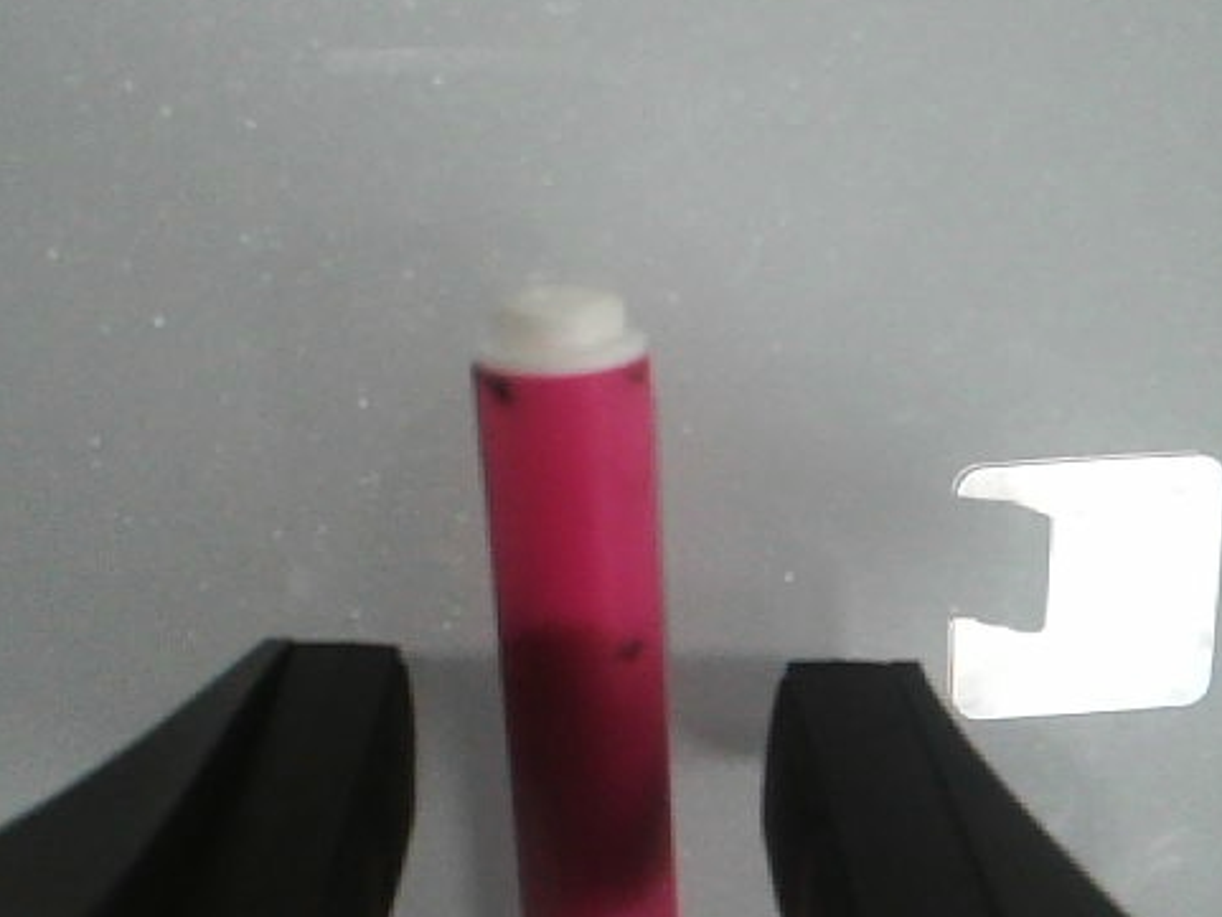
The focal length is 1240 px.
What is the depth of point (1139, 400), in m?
0.12
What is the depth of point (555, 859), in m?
0.12
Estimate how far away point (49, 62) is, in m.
0.11
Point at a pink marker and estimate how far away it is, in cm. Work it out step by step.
Location: (565, 384)
Endpoints: (507, 709), (665, 700)
Size in the image = sqrt((665 - 507)^2 + (709 - 700)^2) = 158 px
Physical size ≈ 1.4 cm
Depth = focal length * physical size / size in the image = 1240 * 1.4 / 158 = 11.0 cm
